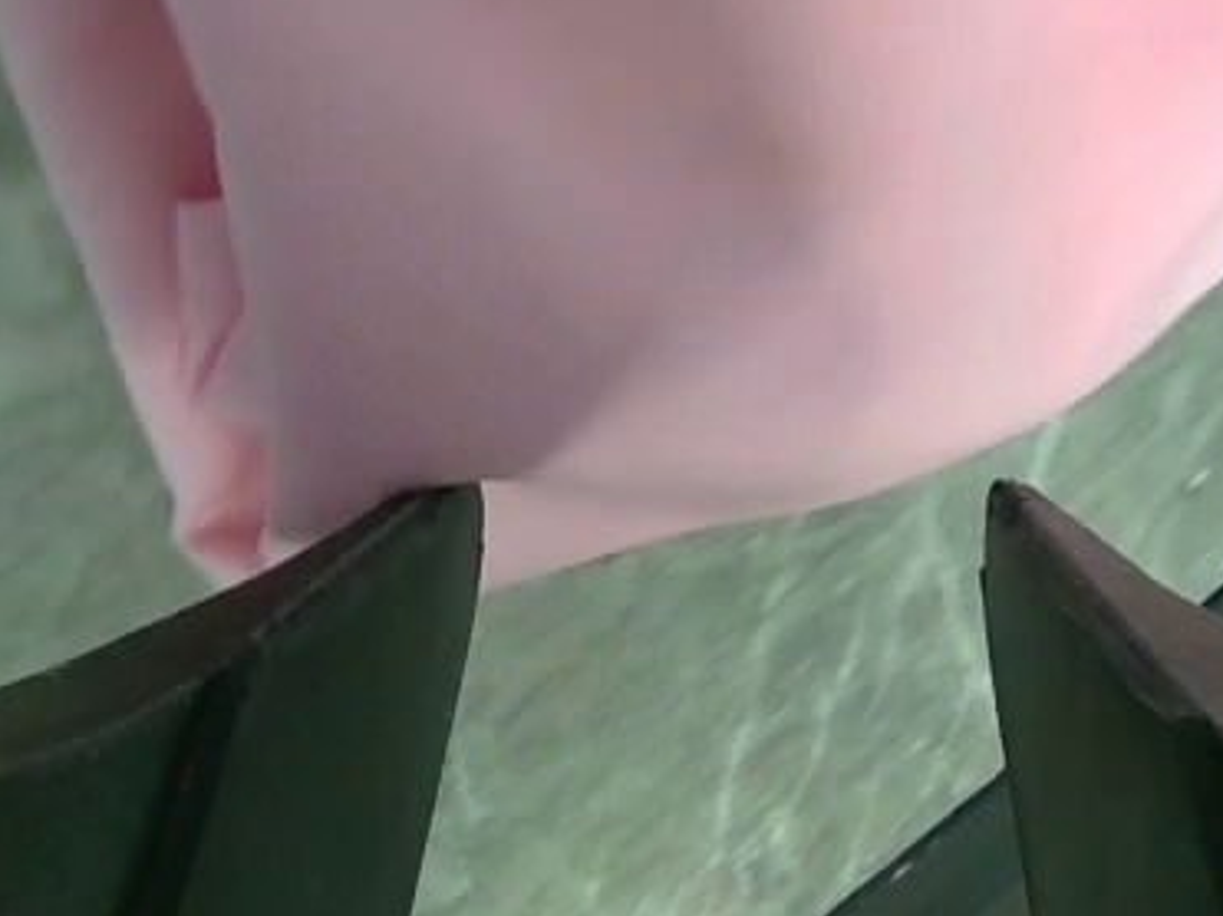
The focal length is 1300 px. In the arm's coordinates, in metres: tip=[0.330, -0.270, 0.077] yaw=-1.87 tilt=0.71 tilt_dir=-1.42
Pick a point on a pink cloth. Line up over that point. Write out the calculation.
Pink cloth: at (647, 37)
Where the gripper would land: (651, 432)
Error right in the picture ≈ 0.009 m
Error up in the picture ≈ 0.046 m
Picture right, in the arm's axes = (cos(yaw), sin(yaw)) = (cos(-1.87), sin(-1.87)) = (-0.295, -0.956)
Picture up, in the arm's axes = (-sin(yaw), cos(yaw)) = (0.956, -0.295)
Move = error right · picture right + error up · picture up = 0.009 · (-0.295, -0.956) + 0.046 · (0.956, -0.295) = (0.041, -0.022) m
Target = tip + move = (0.330, -0.270) + (0.041, -0.022) = (0.371, -0.292) m
Distance to move = √(0.041² + (-0.022)²) = 0.047 m
Lined up to begin with (within 0.02 m)? 0.047 ≥ 0.02, so no
